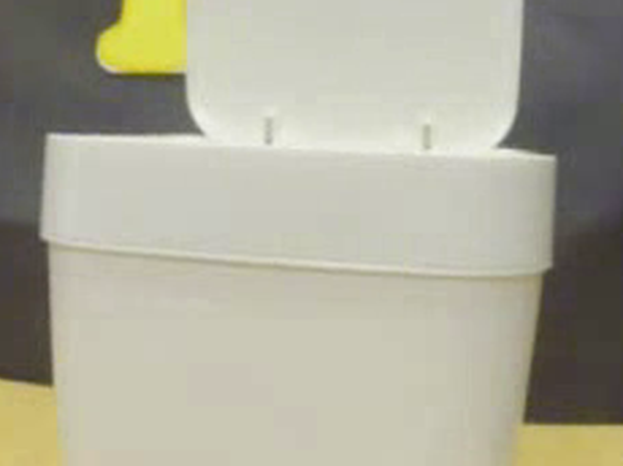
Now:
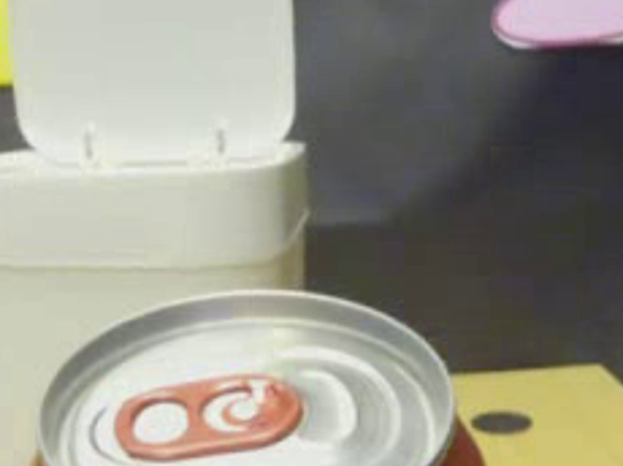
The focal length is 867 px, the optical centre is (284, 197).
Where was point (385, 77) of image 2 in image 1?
[569, 96]
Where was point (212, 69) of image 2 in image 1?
[421, 56]
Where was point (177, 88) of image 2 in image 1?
[379, 74]
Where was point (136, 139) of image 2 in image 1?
[326, 130]
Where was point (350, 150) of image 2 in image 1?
hidden
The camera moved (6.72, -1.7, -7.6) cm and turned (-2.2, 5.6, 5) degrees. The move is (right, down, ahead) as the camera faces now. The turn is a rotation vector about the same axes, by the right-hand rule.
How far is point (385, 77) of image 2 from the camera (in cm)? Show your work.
Same point in image 1: (569, 96)
Lens distortion: too large to triangulate
Depth ≈ 82.6 cm
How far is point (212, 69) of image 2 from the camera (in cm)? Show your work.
Same point in image 1: (421, 56)
Lens distortion: too large to triangulate
Depth ≈ 53.9 cm
